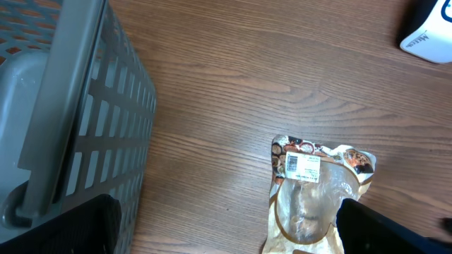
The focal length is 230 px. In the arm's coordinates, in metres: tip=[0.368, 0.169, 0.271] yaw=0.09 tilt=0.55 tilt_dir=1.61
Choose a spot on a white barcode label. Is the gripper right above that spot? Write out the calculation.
White barcode label: at (302, 164)
Spot straight below the gripper: (220, 165)
Gap right in the picture ≈ 0.121 m
Gap up in the picture ≈ 0.004 m
Picture right, in the arm's axes = (cos(yaw), sin(yaw)) = (cos(0.09), sin(0.09)) = (0.996, 0.090)
Picture up, in the arm's axes = (-sin(yaw), cos(yaw)) = (-0.090, 0.996)
Move = gap right · picture right + gap up · picture up = 0.121 · (0.996, 0.090) + 0.004 · (-0.090, 0.996) = (0.120, 0.015) m
Goal = tip + move = (0.368, 0.169) + (0.120, 0.015) = (0.488, 0.184) m
Length of the move = √(0.120² + 0.015²) = 0.121 m
Lined up (within 0.02 m)? 0.121 ≥ 0.02, so no
